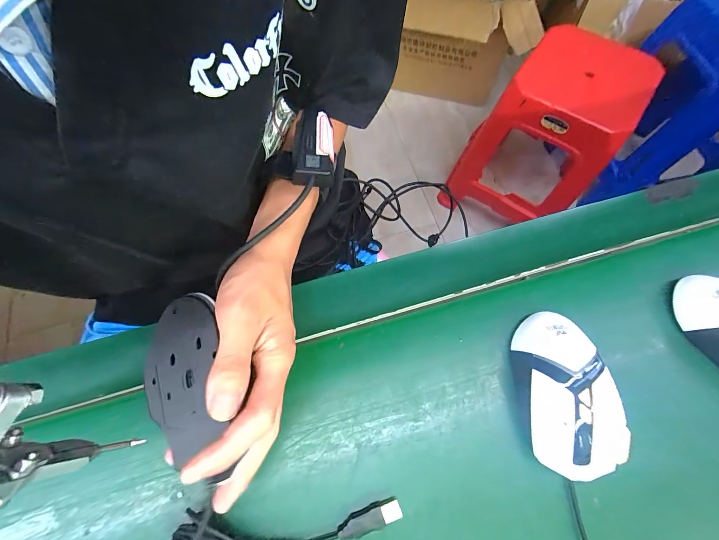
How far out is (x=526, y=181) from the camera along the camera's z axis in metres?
1.247

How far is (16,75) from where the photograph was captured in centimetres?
14.2

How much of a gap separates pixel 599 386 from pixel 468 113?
1.416m

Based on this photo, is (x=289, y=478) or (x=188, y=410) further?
(x=289, y=478)

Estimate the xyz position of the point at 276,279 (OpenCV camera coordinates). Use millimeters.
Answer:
(-59, 7, 223)

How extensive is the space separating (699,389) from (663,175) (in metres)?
1.170

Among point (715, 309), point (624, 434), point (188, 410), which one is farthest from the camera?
point (715, 309)

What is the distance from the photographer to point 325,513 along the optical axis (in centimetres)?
23.5

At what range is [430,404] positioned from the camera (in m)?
0.264

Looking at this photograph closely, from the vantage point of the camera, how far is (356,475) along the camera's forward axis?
24.6 cm

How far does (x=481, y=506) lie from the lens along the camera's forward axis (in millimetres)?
244

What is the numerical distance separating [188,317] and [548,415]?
26.9cm

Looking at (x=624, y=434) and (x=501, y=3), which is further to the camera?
(x=501, y=3)

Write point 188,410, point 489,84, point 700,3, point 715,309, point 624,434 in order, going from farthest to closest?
point 489,84, point 700,3, point 715,309, point 624,434, point 188,410

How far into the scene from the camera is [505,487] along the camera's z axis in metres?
0.244

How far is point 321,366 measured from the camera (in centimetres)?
27.6

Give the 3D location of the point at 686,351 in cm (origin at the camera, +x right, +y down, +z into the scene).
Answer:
(29.2, 7.2, 28.2)

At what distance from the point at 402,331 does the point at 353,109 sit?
236 mm

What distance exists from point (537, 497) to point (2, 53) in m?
0.403

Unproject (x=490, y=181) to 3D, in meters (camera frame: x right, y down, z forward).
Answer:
(0.539, -0.366, 1.302)

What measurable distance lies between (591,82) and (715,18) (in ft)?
1.624

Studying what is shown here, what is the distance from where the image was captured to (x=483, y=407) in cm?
26.1
